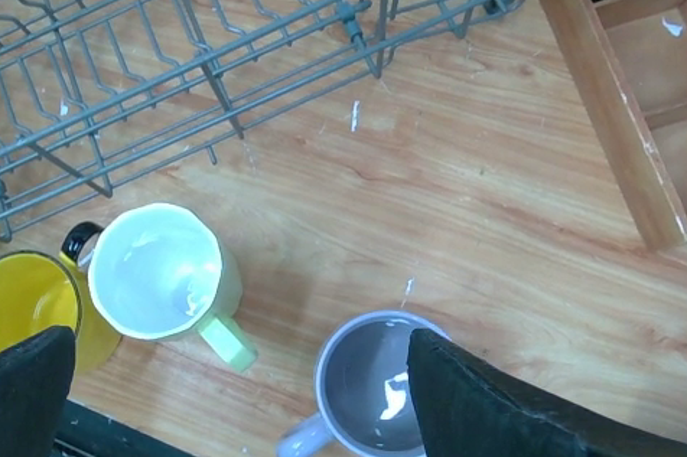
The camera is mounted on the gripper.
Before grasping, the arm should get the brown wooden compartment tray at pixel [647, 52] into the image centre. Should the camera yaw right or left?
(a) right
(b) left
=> a
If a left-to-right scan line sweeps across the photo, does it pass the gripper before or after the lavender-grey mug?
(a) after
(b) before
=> b
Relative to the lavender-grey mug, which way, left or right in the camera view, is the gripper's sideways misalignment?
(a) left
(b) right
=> a
